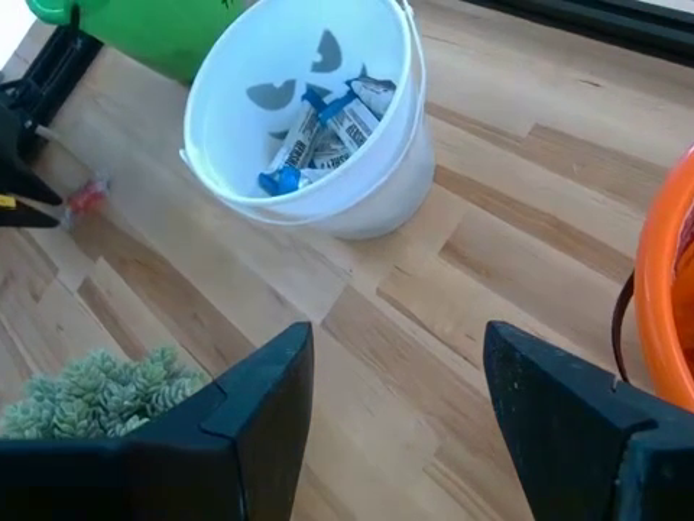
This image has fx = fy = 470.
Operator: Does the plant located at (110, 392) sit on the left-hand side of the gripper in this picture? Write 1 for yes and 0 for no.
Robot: 1
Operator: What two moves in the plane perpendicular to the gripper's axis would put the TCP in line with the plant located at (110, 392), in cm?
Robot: left 15.2 / down 10.6
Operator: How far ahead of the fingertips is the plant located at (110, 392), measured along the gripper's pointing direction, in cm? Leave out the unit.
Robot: 12.3
